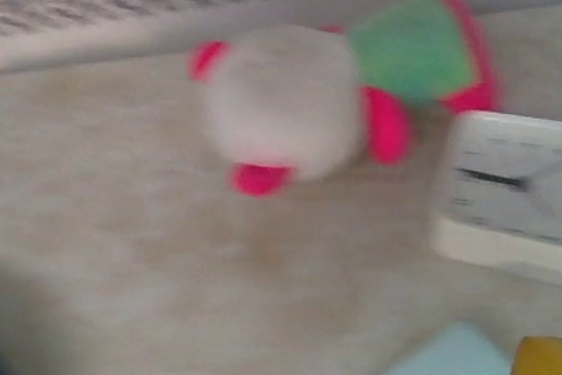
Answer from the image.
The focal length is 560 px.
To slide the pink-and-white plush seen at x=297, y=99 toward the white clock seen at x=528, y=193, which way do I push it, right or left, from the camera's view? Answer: right
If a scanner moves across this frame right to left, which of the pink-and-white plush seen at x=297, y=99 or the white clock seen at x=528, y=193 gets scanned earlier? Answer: the white clock
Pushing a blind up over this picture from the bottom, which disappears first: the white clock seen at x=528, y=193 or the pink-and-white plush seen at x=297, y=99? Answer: the white clock
